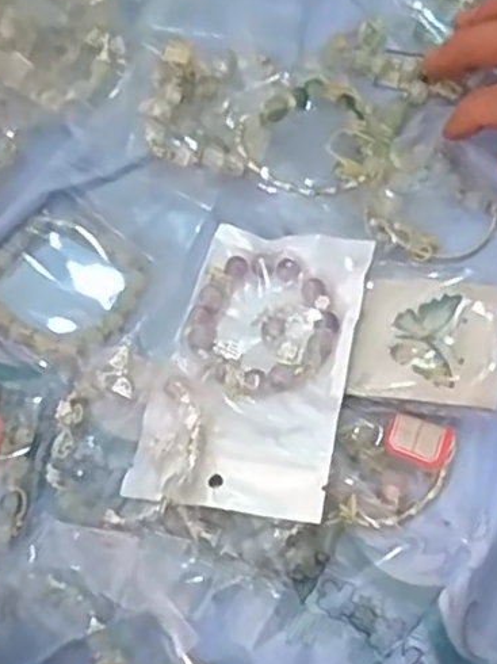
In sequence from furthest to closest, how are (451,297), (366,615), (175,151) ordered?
(175,151), (451,297), (366,615)

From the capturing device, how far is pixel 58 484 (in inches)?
12.68

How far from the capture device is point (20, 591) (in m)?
0.302

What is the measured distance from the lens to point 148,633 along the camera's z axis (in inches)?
11.71

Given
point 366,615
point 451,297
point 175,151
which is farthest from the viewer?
point 175,151

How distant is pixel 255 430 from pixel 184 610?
70mm

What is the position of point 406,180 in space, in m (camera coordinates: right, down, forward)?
(0.069, -0.064, 0.375)

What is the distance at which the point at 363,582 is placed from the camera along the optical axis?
0.303 metres

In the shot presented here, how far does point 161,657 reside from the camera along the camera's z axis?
0.293 metres

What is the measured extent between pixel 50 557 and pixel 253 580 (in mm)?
75

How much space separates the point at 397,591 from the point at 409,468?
47 millimetres

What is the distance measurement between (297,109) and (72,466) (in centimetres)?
18.1

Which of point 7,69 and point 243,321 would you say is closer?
point 243,321

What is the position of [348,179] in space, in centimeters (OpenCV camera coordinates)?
(4.3, -6.4, 36.9)

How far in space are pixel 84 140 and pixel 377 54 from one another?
0.463ft

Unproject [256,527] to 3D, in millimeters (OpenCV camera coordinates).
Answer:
(3, 71, 303)

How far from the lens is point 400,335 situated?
0.340 metres

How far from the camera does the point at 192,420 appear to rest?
315 mm

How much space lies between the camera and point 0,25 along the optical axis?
39.2 centimetres

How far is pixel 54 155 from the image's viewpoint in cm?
38.8

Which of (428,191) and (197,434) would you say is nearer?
(197,434)

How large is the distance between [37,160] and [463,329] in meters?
0.199

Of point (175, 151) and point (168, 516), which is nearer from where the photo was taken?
point (168, 516)
